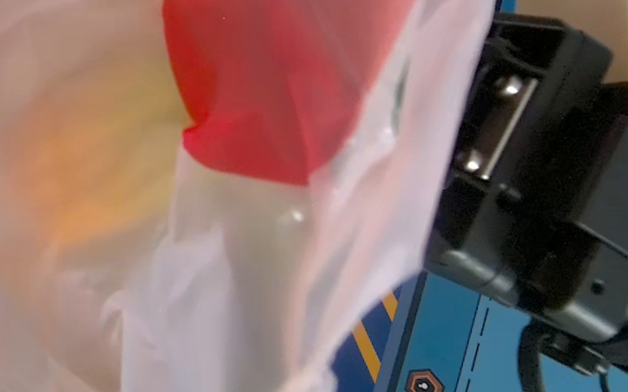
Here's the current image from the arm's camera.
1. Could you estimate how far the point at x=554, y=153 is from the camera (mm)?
I'd estimate 173 millimetres.
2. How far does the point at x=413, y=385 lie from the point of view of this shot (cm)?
The point at x=413, y=385 sits about 87.6 centimetres away.
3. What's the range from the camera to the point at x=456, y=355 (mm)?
About 870 millimetres from the camera.
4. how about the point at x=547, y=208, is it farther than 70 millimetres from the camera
Yes
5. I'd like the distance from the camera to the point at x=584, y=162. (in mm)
Roughly 167 millimetres from the viewpoint.
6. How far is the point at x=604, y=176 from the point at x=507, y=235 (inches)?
About 1.0 inches, straight-line.
